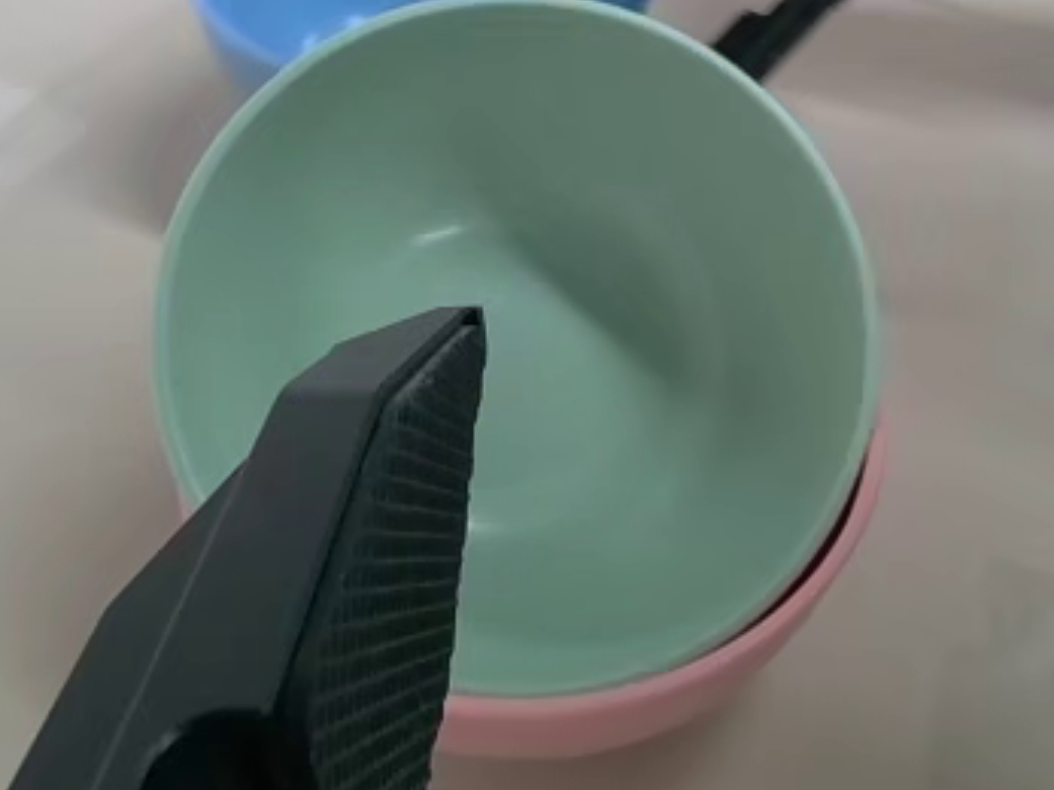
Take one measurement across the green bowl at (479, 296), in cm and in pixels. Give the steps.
Actual span ≈ 13.1 cm
Edges: (233, 121), (823, 540)
Apparent span = √((823 − 233)² + (540 − 121)²) = 724 px
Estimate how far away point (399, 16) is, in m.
0.229
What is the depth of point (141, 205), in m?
0.352
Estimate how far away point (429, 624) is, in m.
0.082
